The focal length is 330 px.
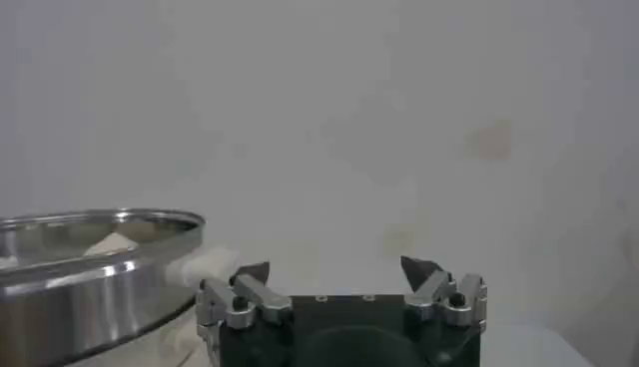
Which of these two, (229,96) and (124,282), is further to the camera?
(229,96)

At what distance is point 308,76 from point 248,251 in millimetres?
350

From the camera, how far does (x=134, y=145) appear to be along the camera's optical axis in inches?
25.68

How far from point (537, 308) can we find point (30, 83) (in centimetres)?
109.0

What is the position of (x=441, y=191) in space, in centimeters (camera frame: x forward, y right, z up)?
(57.4, 21.2, -0.6)

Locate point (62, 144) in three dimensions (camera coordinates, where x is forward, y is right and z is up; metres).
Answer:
(0.674, -0.545, 0.093)

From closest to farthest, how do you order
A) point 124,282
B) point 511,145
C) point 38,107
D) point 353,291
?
point 124,282 < point 511,145 < point 353,291 < point 38,107

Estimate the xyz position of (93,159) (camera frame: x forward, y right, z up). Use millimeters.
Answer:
(667, -474, 61)

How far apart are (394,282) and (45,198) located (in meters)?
0.75

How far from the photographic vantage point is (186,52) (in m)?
0.62

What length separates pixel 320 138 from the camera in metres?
0.59

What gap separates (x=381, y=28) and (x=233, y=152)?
349 millimetres

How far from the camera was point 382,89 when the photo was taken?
22.41 inches

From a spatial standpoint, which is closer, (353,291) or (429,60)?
(429,60)

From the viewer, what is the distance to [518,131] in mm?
547

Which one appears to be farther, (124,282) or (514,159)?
(514,159)

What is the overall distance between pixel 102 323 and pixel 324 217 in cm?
40.4

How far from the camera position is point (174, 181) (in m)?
0.65

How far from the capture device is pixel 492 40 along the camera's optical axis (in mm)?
536

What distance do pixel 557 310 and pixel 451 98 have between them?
0.42 meters

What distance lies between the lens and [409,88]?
56.3cm

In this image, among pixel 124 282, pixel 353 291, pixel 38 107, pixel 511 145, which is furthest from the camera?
pixel 38 107

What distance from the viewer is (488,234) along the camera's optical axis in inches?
22.49
